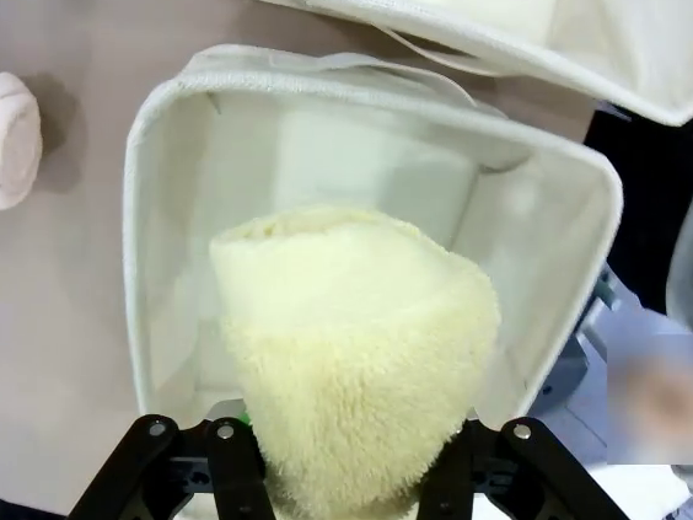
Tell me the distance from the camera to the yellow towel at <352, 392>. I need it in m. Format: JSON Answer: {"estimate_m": 0.088}
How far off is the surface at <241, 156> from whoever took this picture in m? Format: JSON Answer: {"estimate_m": 0.264}
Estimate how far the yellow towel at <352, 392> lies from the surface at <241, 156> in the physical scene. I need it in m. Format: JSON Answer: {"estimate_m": 0.208}
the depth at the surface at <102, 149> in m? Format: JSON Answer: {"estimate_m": 0.245}
